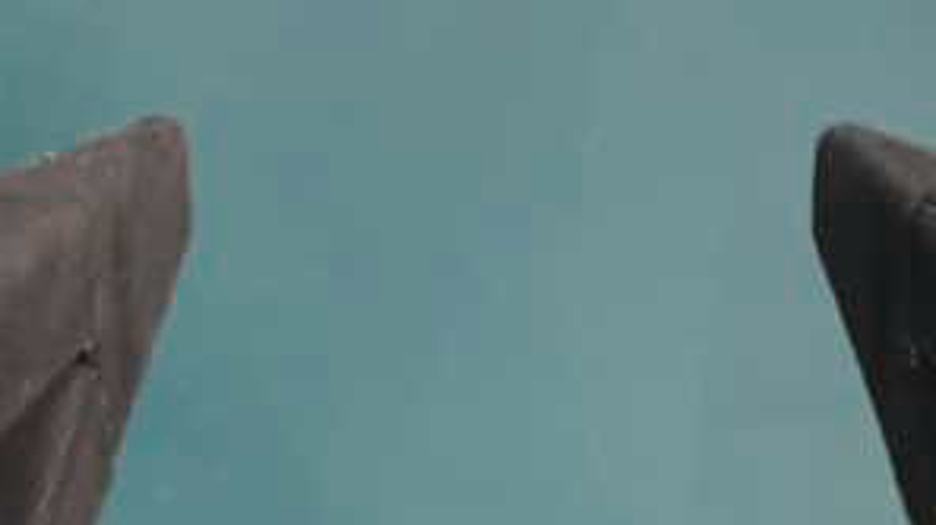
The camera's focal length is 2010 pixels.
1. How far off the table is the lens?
The camera is at 0.267 m.
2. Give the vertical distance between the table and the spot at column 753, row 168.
It's 0.000 m up.
